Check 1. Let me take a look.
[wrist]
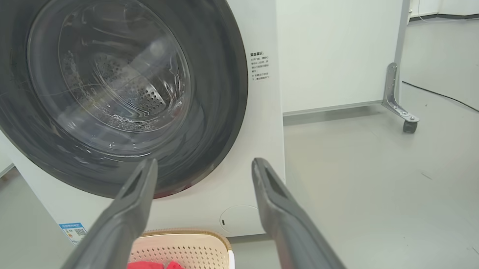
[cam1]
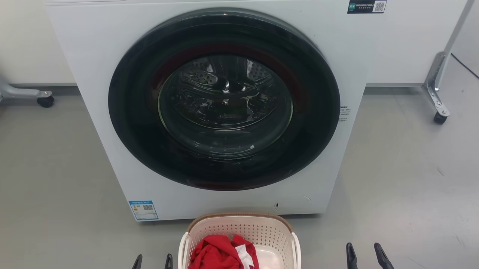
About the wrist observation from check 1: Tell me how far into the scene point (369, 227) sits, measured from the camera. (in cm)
61.2 centimetres.
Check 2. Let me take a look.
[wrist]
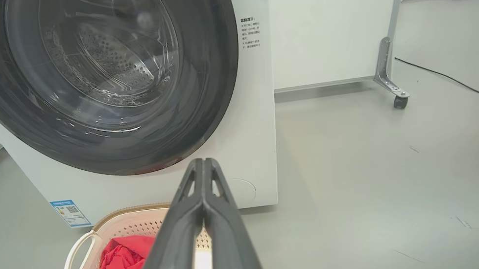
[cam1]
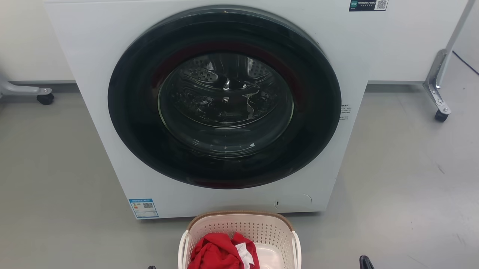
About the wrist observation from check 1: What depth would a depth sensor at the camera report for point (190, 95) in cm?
44.5 centimetres.
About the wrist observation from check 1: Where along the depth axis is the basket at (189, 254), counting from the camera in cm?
51.6 centimetres.
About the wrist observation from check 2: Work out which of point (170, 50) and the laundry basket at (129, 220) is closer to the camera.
Point (170, 50).
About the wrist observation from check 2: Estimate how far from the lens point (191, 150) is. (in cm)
49.3 centimetres.
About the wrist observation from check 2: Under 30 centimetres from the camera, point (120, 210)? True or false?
False.
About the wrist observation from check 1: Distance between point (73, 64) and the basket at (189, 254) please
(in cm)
46.1 centimetres.
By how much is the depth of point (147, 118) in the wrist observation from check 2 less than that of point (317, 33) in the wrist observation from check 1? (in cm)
52.2 centimetres.
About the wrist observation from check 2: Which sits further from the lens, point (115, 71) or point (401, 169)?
Point (401, 169).
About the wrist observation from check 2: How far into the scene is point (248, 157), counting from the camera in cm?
55.0 centimetres.
